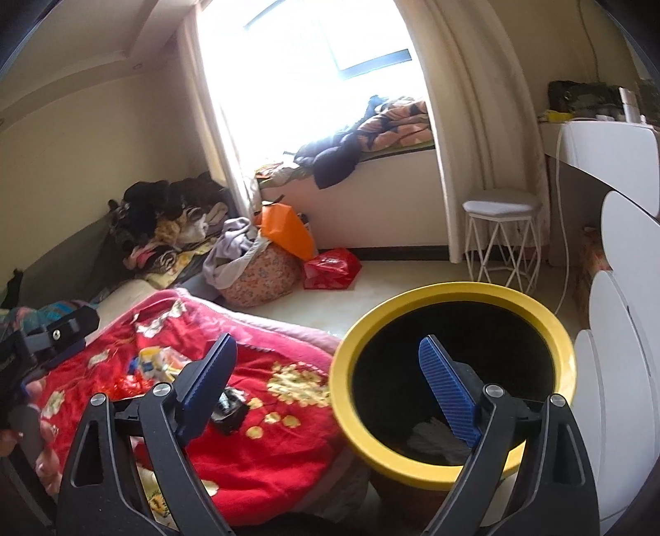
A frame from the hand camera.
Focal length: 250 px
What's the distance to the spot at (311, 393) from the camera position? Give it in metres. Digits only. 0.279
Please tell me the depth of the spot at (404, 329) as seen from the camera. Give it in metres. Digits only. 0.331
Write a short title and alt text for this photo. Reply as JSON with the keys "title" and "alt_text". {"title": "Gripper Over a Bin in a Cluttered Bedroom", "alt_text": "A black gripper with blue pads is held open in front of a round bin in a bedroom with a patterned blanket, piles of clothes and a bright window."}
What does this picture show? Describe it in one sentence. It shows an untidy bedroom seen from behind an open gripper, with a bed holding some small wrapped items, a round bin beside it, heaps of clothes and a stool near a curtained window.
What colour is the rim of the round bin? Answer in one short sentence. The bin's rim is yellow.
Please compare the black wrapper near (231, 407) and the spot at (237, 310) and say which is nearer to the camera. black wrapper near (231, 407)
